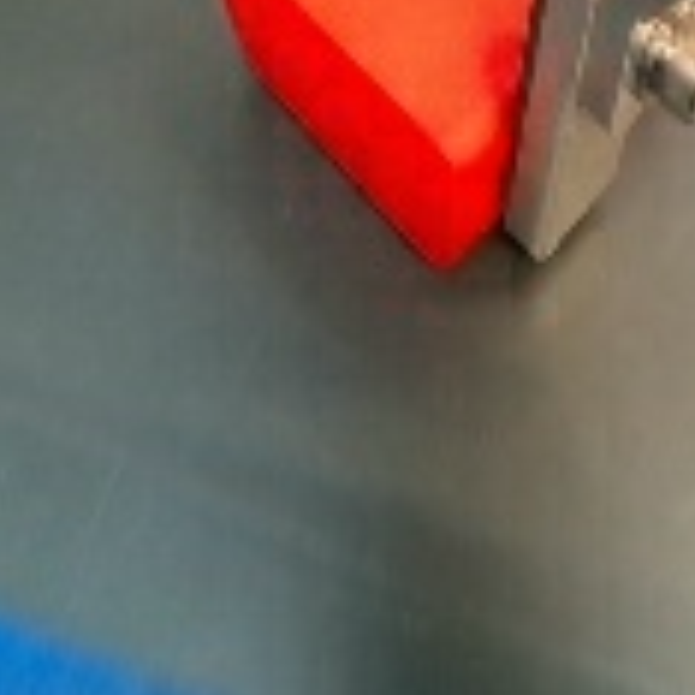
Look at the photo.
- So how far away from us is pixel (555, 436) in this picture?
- 12.8 centimetres or so.
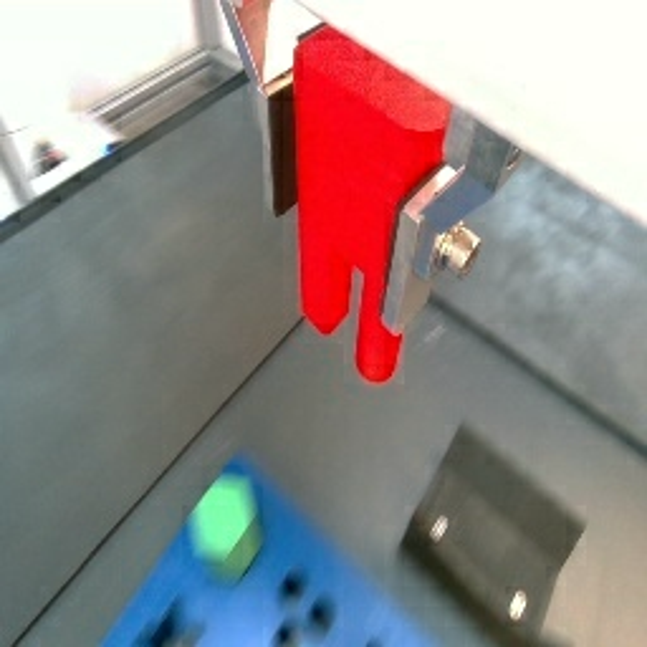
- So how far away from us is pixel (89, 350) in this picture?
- 35.8 centimetres or so.
